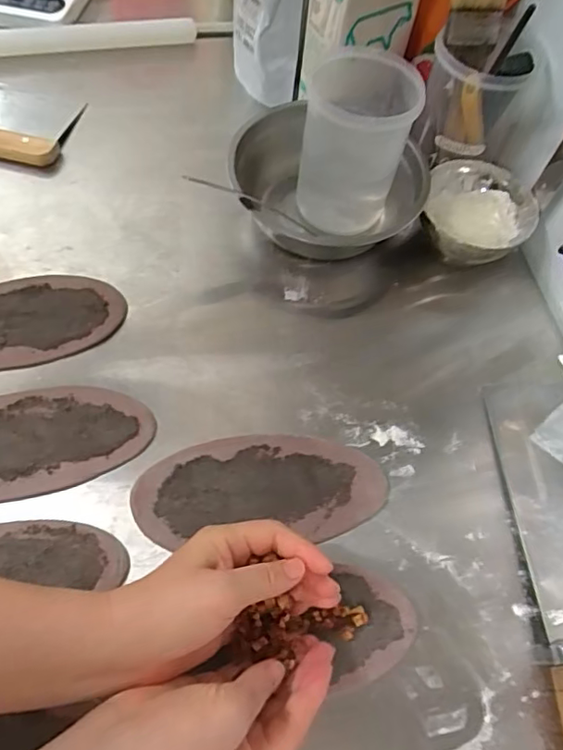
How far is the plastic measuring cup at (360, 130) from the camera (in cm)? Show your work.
Opposite edges: (387, 52), (319, 229)
Real size ≈ 17.9 cm
Apparent size = √((387 − 319)² + (229 − 52)²) = 190 px
Focal length ≈ 550 px
Distance from the camera = focal length × real size / apparent size = 550 × 17.9 / 190 = 51.8 cm
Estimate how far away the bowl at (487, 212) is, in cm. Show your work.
Opposite edges: (422, 212), (539, 212)
Real size ≈ 11.3 cm
Apparent size = 539 − 422 = 117 px
Distance from the camera = focal length × real size / apparent size = 550 × 11.3 / 117 = 53.1 cm
